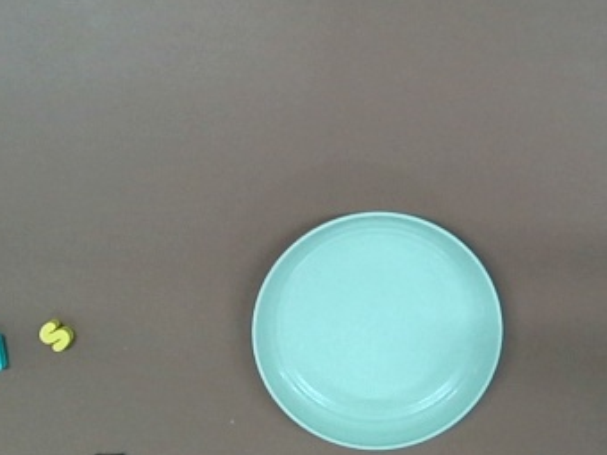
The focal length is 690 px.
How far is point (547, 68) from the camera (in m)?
0.53
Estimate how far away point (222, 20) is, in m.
0.52
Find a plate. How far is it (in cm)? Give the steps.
Position in the image: (375, 323)
Edges: (252, 330), (502, 330)
Apparent span = 502 - 252 = 250 px
Physical span ~ 19.8 cm
Distance from the camera = focal length * physical span / apparent span = 690 * 19.8 / 250 = 54.6 cm
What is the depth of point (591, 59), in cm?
53.3
